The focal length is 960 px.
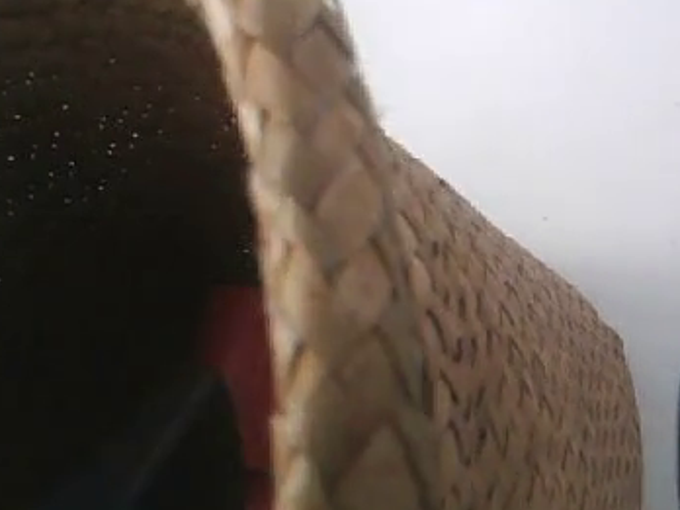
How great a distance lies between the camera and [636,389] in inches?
11.68

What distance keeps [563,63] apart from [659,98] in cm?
3.8

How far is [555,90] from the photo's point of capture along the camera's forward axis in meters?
0.338

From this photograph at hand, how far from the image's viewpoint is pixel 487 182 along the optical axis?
0.340 meters

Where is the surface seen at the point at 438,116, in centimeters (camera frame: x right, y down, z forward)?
(3.7, -5.2, 35.7)

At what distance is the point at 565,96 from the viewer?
0.336 meters

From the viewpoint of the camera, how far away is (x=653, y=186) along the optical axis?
312 mm

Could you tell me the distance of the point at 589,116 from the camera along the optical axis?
1.082 ft

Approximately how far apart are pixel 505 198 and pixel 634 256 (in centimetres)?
5.1

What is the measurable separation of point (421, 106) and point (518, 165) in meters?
0.048

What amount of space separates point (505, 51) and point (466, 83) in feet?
0.061

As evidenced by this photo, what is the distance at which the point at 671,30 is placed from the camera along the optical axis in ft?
1.066

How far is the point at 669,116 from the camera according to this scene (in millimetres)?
317

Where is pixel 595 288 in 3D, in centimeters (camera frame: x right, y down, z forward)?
(8.4, 1.1, 31.1)

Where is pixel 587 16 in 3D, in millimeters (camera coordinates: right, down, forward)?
(90, -87, 341)

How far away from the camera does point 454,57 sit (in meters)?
0.361
